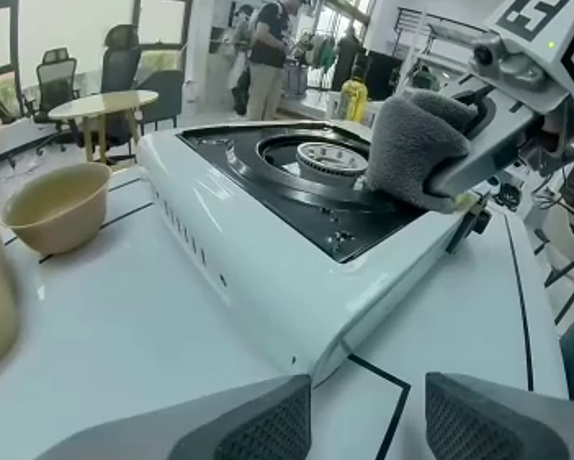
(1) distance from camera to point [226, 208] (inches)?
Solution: around 7.3 in
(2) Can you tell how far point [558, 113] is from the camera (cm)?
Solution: around 9.7 cm
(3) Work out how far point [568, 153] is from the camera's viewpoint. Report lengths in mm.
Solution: around 125 mm
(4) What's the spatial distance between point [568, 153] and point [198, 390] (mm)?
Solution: around 355 mm
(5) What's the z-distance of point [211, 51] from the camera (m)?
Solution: around 3.744 m
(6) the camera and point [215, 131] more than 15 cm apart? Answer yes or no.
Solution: yes
